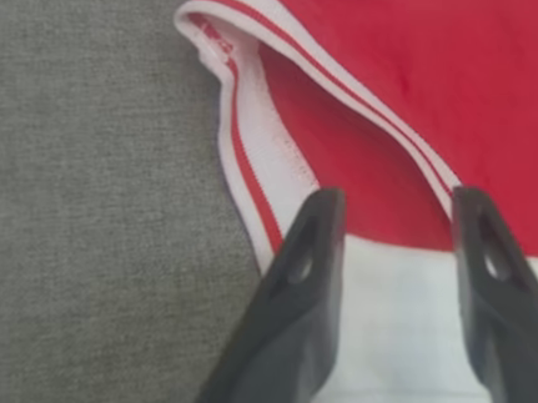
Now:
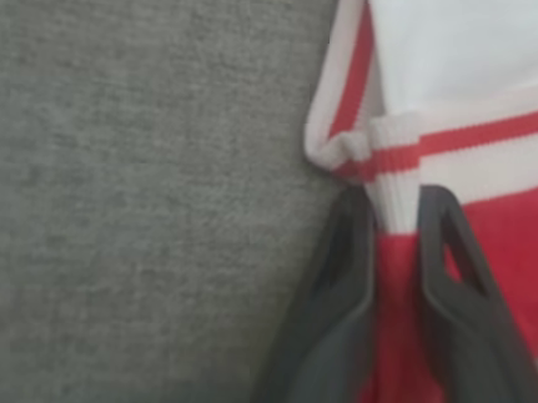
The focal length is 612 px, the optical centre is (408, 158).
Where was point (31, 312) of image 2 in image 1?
out of view
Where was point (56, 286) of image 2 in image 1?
out of view
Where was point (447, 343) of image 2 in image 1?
on the gripper
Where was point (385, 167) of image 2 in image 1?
out of view
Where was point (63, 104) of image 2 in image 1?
out of view
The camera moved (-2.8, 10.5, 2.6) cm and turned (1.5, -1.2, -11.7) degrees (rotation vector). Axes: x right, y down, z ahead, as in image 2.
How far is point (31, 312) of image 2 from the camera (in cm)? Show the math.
Match in image 1: out of view, so can't triangulate
Depth by eye ≈ 8.0 cm
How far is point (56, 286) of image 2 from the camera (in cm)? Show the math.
Match in image 1: out of view, so can't triangulate
Depth by eye ≈ 8.2 cm
